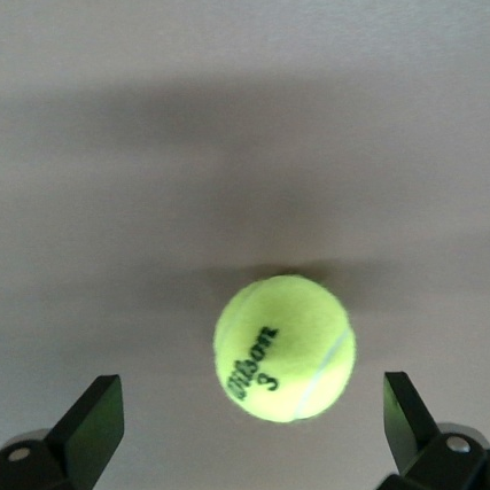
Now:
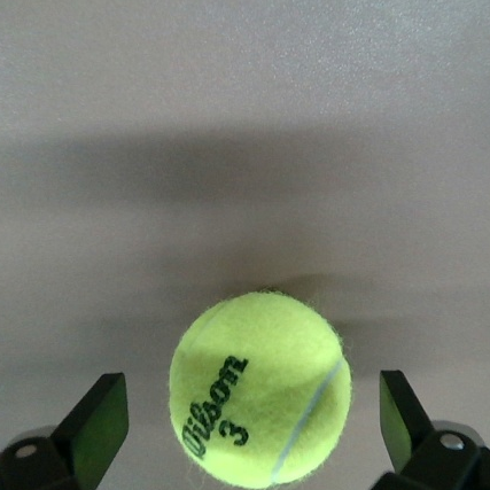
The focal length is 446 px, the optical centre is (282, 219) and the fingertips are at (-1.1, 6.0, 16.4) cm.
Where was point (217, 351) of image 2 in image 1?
[254, 323]
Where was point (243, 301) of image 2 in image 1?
[272, 283]
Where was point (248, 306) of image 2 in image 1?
[276, 288]
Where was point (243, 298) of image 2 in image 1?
[271, 281]
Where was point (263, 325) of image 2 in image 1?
[288, 303]
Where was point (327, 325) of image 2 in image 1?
[336, 302]
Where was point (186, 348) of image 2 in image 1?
[229, 320]
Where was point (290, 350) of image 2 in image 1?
[309, 322]
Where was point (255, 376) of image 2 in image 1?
[283, 341]
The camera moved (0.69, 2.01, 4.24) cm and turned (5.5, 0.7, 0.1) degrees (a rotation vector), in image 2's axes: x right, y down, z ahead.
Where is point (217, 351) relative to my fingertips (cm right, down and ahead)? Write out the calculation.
In image 1: (254, 323)
Lens distortion: small
With the camera's turn undone = (254, 323) rotated by (-5.5, -0.7, -0.1) degrees = (248, 369)
Disparity in x = 248 - 217 = 31 px
Pixels from centre = 248 - 282 = -34 px
Depth = (focal length * move right - pixels from centre * move ahead) / disparity = (446 * 0.69 - (-34) * 4.24) / 31 = (307.74 - (-144.16)) / 31 = 451.9 / 31 = 14.6 cm
Right of the camera = (x - centre x) * depth / focal length = (217 - 282) * 14.6 / 446 = -2.1 cm
Down from the camera = (y - centre y) * depth / focal length = (351 - 219) * 14.6 / 446 = 4.3 cm
Offset = (right, down, depth) - fingertips = (-2.1, 4.3, 14.6) - (-1.1, 6.0, 16.4) = (-1.0, -1.7, -1.8) cm
Would closing now pinch that exact spot? no
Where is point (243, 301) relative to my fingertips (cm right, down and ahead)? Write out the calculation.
In image 1: (272, 283)
Lens distortion: small
With the camera's turn undone = (272, 283) rotated by (-5.5, -0.7, -0.1) degrees = (266, 327)
Disparity in y = 327 - 301 = 26 px
Pixels from centre = 327 - 219 = 108 px
Depth = (focal length * move down - pixels from centre * move ahead) / disparity = (446 * 2.01 - 108 * 4.24) / 26 = (896.46 - 457.92) / 26 = 438.54 / 26 = 16.9 cm
Right of the camera = (x - centre x) * depth / focal length = (243 - 282) * 16.9 / 446 = -1.5 cm
Down from the camera = (y - centre y) * depth / focal length = (301 - 219) * 16.9 / 446 = 3.1 cm
Offset = (right, down, depth) - fingertips = (-1.5, 3.1, 16.9) - (-1.1, 6.0, 16.4) = (-0.4, -2.9, 0.5) cm
Would closing now pinch that exact spot? no
